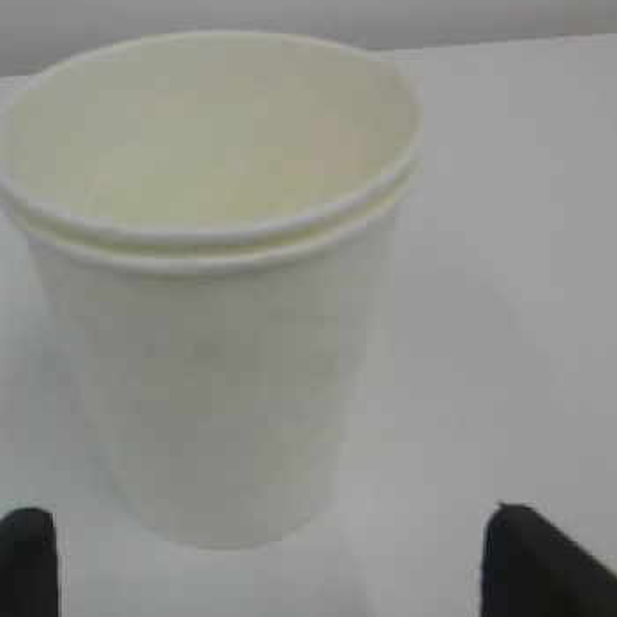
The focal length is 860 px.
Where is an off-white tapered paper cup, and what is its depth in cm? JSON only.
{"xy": [201, 185], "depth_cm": 18.1}
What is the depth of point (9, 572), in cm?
9.9
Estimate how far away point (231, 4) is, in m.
0.38
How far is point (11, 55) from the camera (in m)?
0.38
